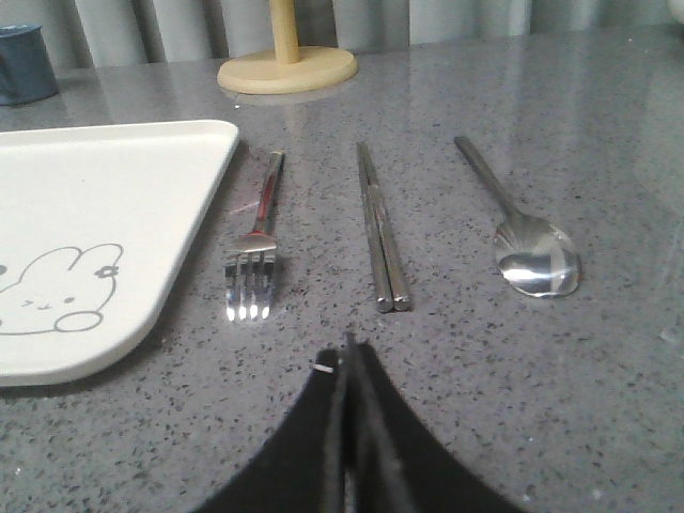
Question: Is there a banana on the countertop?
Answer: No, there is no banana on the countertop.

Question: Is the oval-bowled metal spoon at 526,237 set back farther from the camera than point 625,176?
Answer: No.

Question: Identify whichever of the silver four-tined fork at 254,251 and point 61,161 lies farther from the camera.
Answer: point 61,161

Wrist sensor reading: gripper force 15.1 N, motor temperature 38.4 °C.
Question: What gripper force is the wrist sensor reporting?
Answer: The wrist sensor reports a gripper force of 15.1 N.

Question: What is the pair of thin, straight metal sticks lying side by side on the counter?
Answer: They look like a pair of metal chopsticks.

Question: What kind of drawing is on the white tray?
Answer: The white tray has a simple line drawing of a cute, rabbit-like animal.

